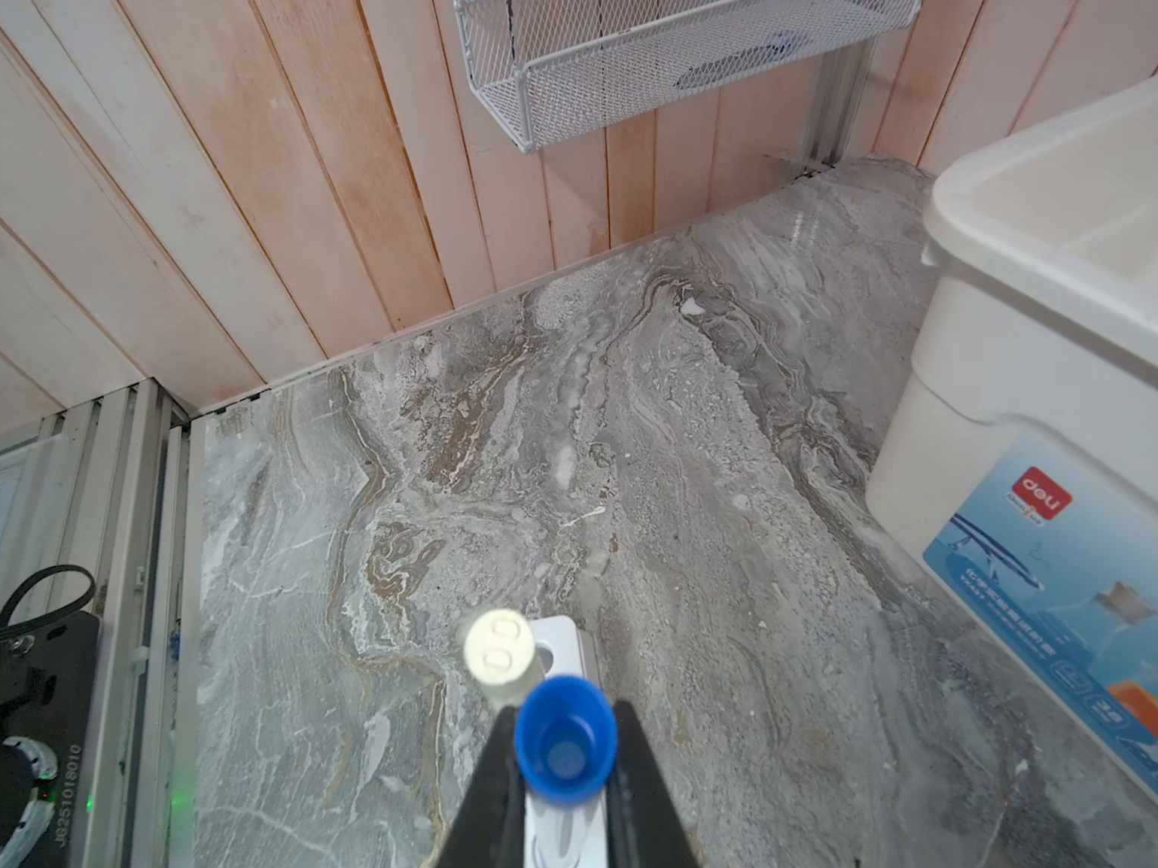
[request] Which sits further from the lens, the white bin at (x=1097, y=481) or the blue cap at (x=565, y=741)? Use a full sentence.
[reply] Depth comparison of the blue cap at (x=565, y=741) and the white bin at (x=1097, y=481): the farther is the white bin.
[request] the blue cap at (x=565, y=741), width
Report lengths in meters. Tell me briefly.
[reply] Width-wise, the blue cap at (x=565, y=741) comes in at 0.015 meters.
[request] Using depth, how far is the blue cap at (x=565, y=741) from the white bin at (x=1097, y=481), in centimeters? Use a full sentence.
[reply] Going straight from the blue cap at (x=565, y=741) to the white bin at (x=1097, y=481) covers 19.6 centimeters.
